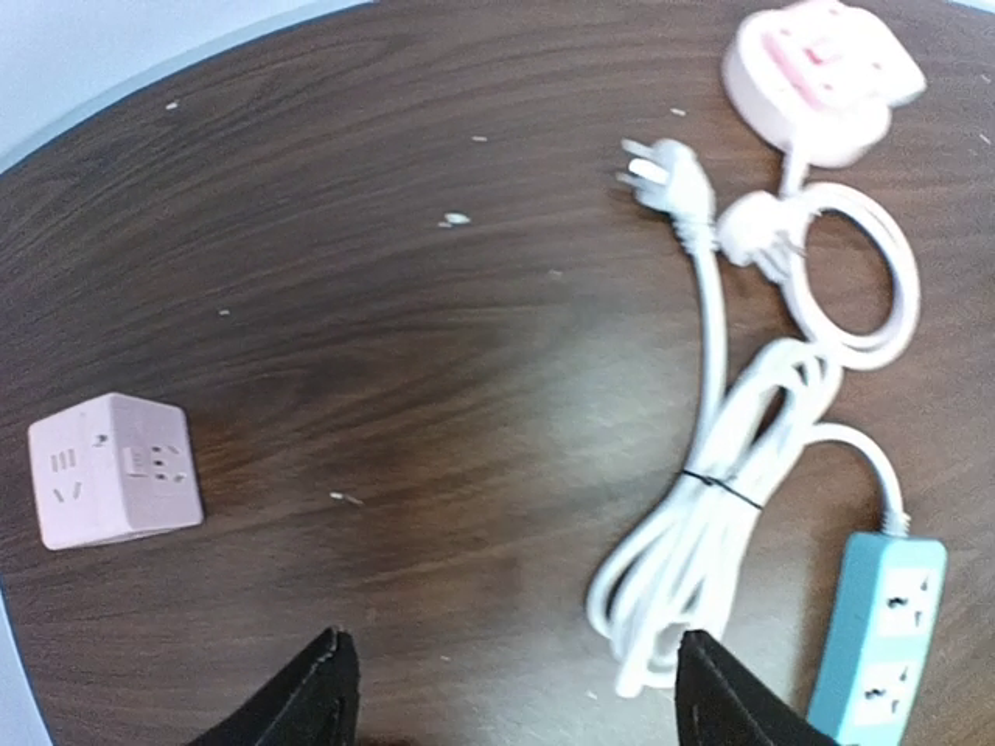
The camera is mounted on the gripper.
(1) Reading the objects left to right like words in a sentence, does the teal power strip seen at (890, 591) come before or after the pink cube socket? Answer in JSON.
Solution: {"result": "after"}
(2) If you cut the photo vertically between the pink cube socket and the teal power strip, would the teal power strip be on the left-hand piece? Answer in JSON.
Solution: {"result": "no"}
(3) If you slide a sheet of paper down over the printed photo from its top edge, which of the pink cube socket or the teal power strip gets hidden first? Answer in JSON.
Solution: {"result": "the pink cube socket"}
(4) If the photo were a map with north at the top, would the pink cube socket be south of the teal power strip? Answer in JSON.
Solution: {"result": "no"}
